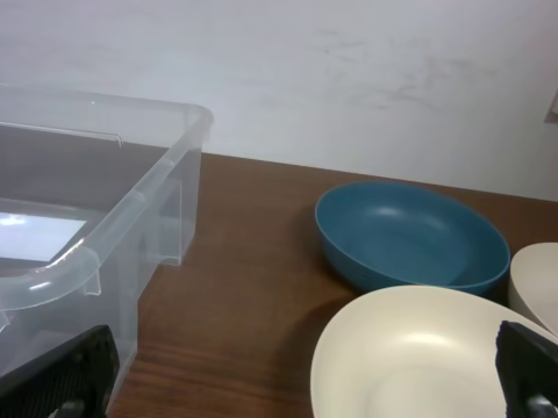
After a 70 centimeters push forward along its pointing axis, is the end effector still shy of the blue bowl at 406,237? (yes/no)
no
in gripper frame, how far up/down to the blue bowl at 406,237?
down by 14.2 centimeters
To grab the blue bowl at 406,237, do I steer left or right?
right
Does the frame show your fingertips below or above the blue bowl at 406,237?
below
